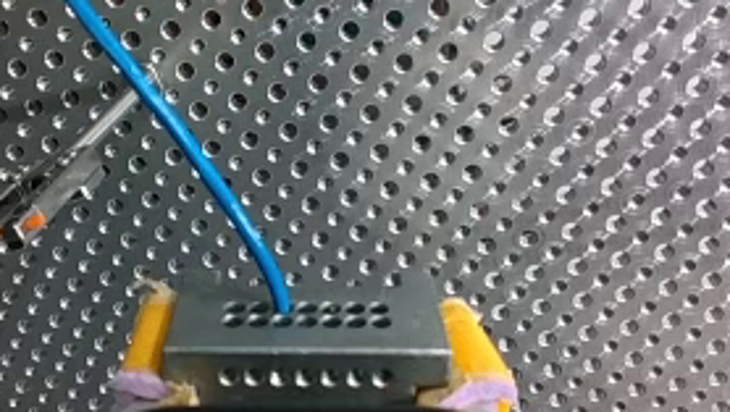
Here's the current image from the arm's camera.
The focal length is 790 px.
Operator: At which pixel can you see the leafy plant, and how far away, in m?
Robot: no leafy plant in this image
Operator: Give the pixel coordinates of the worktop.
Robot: column 592, row 132
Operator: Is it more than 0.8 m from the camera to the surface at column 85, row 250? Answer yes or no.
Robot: no
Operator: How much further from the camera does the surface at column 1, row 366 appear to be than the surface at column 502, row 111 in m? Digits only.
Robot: 0.082
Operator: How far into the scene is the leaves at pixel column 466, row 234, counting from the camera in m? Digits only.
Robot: leaves not visible
